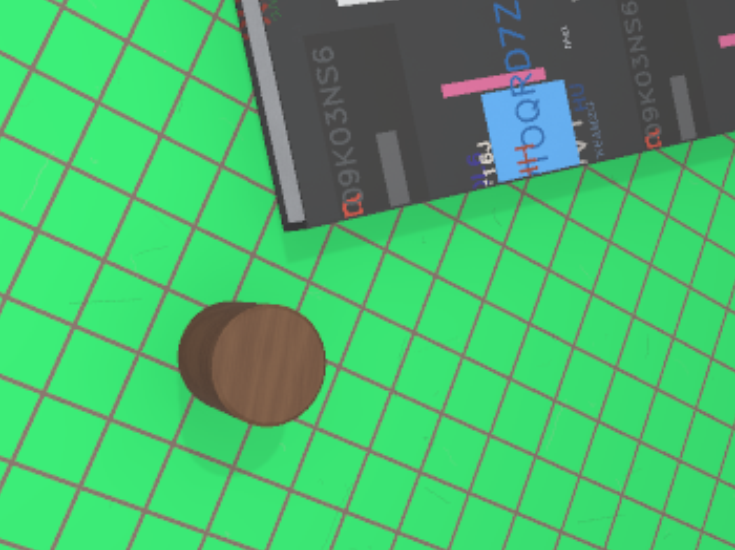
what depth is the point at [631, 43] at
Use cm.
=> 31.5 cm
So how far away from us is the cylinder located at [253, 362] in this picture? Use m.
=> 0.236 m
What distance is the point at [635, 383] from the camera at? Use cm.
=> 34.0 cm
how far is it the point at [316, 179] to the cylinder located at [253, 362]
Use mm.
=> 59 mm
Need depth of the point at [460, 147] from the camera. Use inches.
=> 11.2 in
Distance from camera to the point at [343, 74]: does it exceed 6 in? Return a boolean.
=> true
